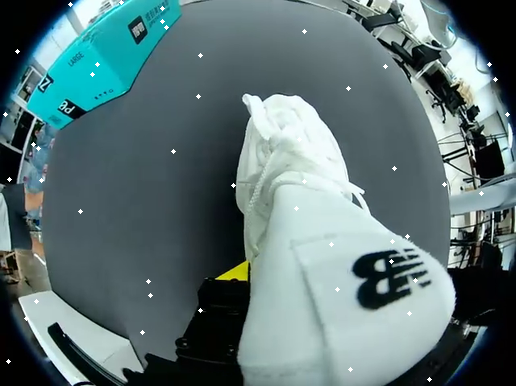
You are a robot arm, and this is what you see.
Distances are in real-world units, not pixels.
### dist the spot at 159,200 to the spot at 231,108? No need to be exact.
140 mm

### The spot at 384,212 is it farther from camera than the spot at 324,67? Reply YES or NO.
NO

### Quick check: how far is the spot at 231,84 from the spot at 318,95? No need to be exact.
124 mm

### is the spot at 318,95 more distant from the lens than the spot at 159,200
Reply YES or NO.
YES

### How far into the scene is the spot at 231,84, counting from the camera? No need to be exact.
197 mm

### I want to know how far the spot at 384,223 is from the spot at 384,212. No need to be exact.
15 mm

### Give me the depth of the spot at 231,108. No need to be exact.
190 mm

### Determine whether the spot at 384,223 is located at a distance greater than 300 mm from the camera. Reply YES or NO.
NO

